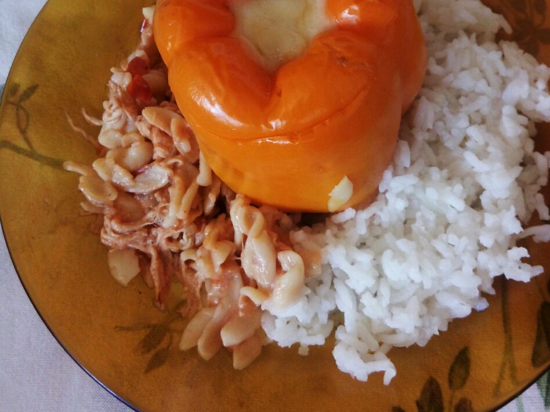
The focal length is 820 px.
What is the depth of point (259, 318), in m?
0.277
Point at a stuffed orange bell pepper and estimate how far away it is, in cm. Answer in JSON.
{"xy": [299, 84], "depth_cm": 24.6}
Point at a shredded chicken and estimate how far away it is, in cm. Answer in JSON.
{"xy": [185, 215], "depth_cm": 27.8}
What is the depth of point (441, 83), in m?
0.303
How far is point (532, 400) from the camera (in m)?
0.291
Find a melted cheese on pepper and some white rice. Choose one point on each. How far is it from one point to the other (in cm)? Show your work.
Melted cheese on pepper: pixel (281, 19), depth ≈ 26.2 cm
White rice: pixel (434, 197), depth ≈ 28.4 cm
Offset across the image ≈ 7.8 cm
Depth offset = 28.4 − 26.2 = 2.2 cm
Total distance = √(offset across the image² + depth offset²) = √(7.8² + 2.2²) = 8.1 cm
